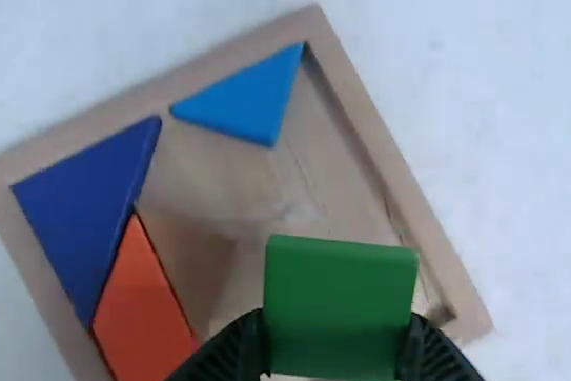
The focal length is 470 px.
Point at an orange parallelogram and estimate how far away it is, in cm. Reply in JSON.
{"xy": [142, 315], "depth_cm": 14.8}
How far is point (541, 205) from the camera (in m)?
0.170
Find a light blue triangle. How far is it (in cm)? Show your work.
Pixel: (243, 95)
Edge pixels: (234, 73), (271, 146)
Apparent size = √((271 − 234)² + (146 − 73)²) = 82 px
Real size ≈ 2.6 cm
Depth = focal length × real size / apparent size = 470 × 2.6 / 82 = 14.9 cm
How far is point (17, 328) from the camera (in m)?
0.149
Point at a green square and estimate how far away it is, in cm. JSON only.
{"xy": [338, 306], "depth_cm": 11.6}
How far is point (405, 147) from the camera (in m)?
0.166
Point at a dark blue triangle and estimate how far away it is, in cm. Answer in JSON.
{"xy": [81, 205], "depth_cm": 14.8}
